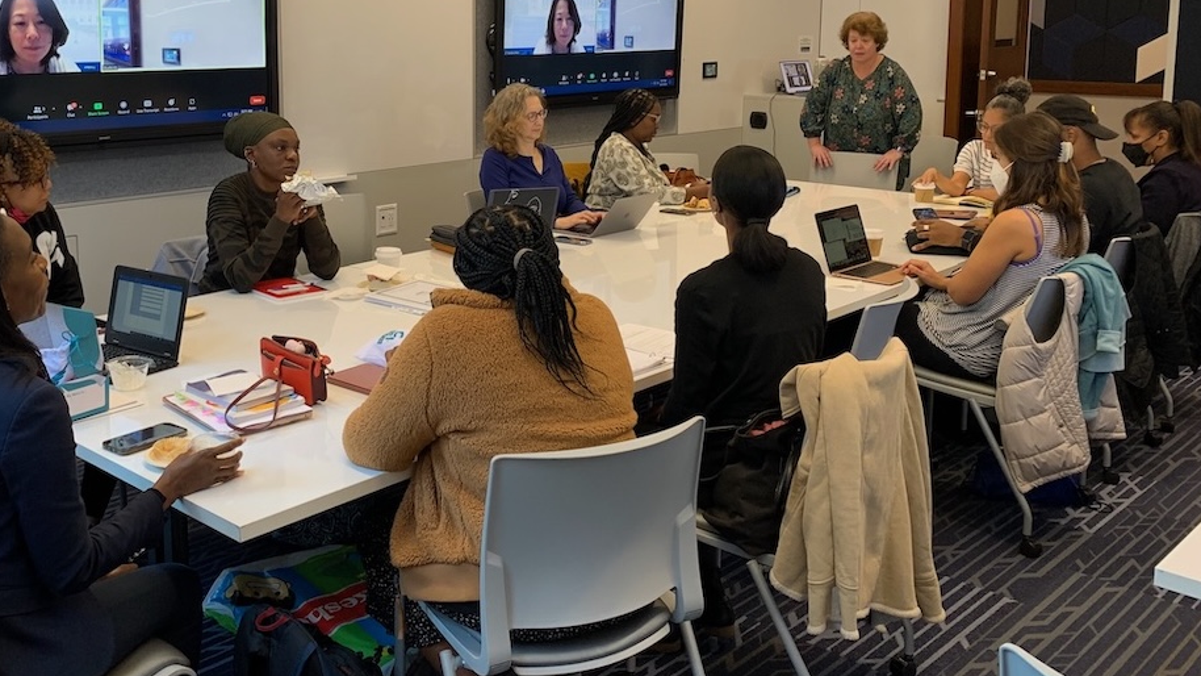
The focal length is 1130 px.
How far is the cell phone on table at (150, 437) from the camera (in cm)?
229.9
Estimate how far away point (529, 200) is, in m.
4.105
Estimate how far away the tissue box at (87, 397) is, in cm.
252.1
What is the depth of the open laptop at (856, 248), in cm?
383.4
